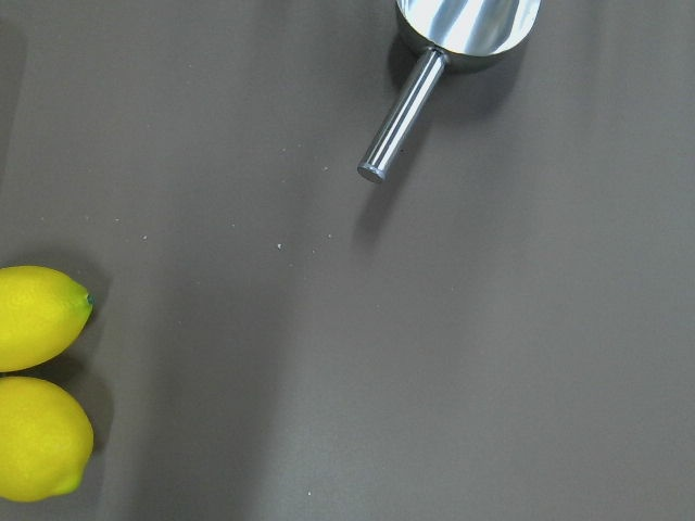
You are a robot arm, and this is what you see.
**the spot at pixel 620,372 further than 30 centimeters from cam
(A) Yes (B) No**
A

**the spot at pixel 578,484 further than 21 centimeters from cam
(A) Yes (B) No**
A

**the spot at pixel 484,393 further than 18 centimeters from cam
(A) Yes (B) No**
A

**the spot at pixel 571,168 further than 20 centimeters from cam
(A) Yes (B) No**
A

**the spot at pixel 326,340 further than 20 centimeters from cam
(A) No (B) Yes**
B

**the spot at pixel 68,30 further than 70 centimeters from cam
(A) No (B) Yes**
A

